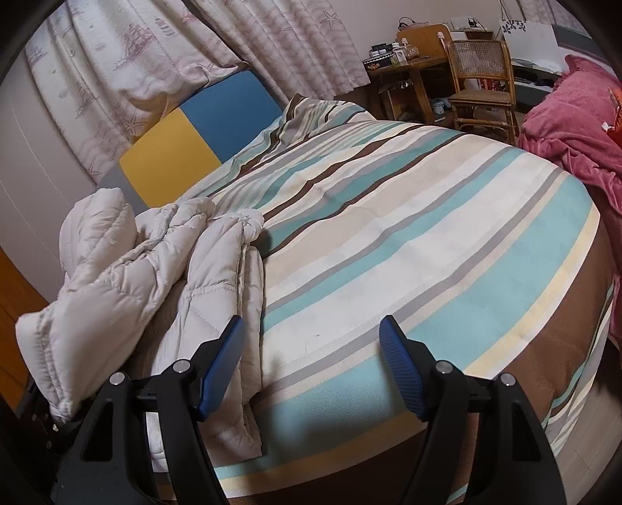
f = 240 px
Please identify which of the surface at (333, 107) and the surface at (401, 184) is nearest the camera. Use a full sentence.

Between the surface at (333, 107) and the surface at (401, 184), the one that comes first in depth is the surface at (401, 184).

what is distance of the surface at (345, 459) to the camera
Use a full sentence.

The estimated depth of the surface at (345, 459) from the camera is 10.1 centimeters.

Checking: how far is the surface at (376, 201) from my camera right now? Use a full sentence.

From where the picture was taken, the surface at (376, 201) is about 24.0 centimeters away.

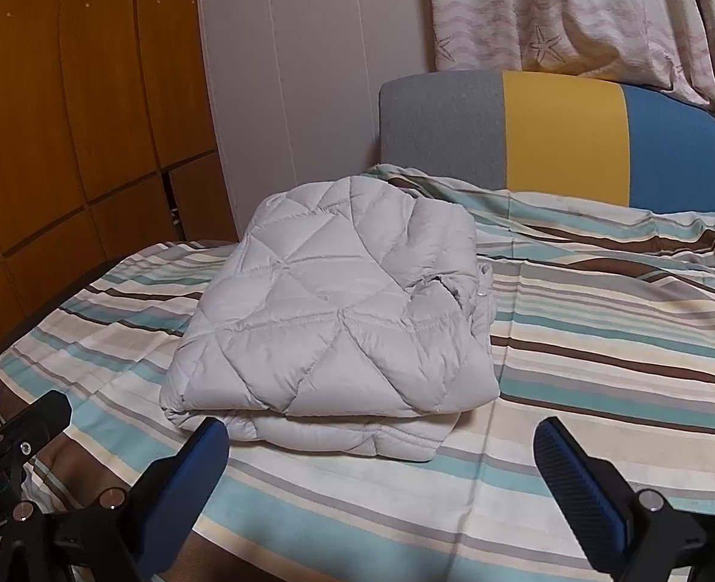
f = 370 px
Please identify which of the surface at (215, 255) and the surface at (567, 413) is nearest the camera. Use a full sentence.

Between the surface at (215, 255) and the surface at (567, 413), the one that comes first in depth is the surface at (567, 413).

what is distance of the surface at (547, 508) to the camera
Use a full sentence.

The estimated depth of the surface at (547, 508) from the camera is 19.2 centimeters.

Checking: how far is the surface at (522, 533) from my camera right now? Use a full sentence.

From where the picture was taken, the surface at (522, 533) is about 17.8 centimeters away.

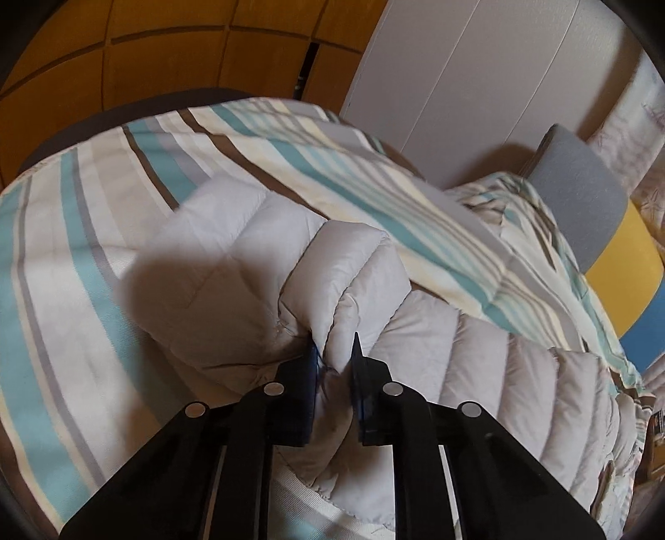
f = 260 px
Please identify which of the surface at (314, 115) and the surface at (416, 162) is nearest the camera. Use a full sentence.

Between the surface at (314, 115) and the surface at (416, 162), the one that comes first in depth is the surface at (314, 115).

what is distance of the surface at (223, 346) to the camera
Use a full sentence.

The estimated depth of the surface at (223, 346) from the camera is 10.4 centimeters.

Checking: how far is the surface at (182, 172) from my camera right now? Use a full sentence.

From where the picture was taken, the surface at (182, 172) is about 18.6 centimeters away.

